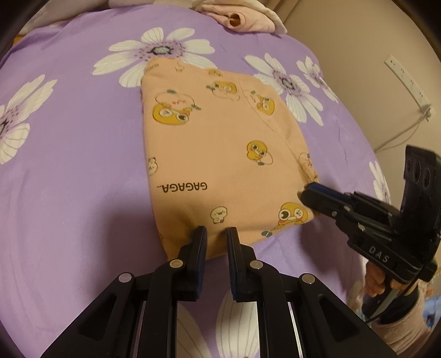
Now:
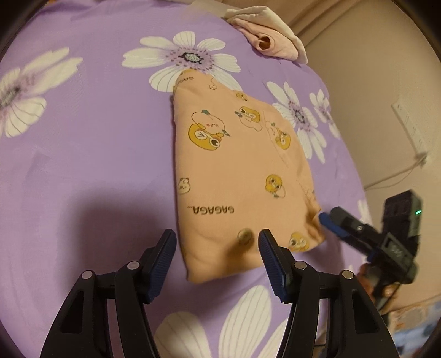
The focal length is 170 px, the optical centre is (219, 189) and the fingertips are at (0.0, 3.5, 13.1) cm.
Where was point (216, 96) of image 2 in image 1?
[183, 76]
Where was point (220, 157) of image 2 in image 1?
[189, 131]
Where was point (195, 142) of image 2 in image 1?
[159, 120]
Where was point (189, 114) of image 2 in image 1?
[153, 97]
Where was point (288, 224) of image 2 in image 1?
[277, 194]
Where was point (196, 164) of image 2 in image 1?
[162, 141]
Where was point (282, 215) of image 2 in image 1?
[269, 184]
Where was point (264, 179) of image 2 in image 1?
[245, 146]
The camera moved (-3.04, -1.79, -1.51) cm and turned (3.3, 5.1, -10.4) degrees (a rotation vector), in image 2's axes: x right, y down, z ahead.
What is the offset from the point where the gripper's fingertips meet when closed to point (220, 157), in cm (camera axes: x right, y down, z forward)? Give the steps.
In image 1: (189, 131)
Lens distortion: small
Corrected for the turn = (189, 131) rotated by (-3.3, -5.1, 10.4) degrees = (184, 135)
Shift in x = 184 - 220 = -36 px
Pixels from centre = 184 - 219 = -35 px
Depth = (focal length × move right - pixels from centre × move ahead) / shift = (170 × (-3.04) - (-35) × (-1.51)) / (-36) = (-516.8 - 52.85) / (-36) = -569.65 / (-36) = 15.8 cm
Right of the camera = (x - centre x) × depth / focal length = (220 - 219) × 15.8 / 170 = 0.1 cm
Down from the camera = (y - centre y) × depth / focal length = (157 - 189) × 15.8 / 170 = -3.0 cm
Offset = (right, down, depth) - fingertips = (0.1, -3.0, 15.8) - (0.0, 3.5, 13.1) = (0.1, -6.5, 2.7) cm
Would the fingertips close on that exact spot? no
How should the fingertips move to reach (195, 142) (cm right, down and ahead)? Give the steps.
In image 1: (159, 120)
Lens distortion: too large to triangulate
Depth ≈ 14.5 cm
Right of the camera ≈ -2.2 cm
Down from the camera ≈ -4.1 cm
Offset = (right, down, depth) - fingertips = (-2.2, -4.1, 14.5) - (0.0, 3.5, 13.1) = (-2.2, -7.6, 1.4) cm
Would the fingertips close on that exact spot? no
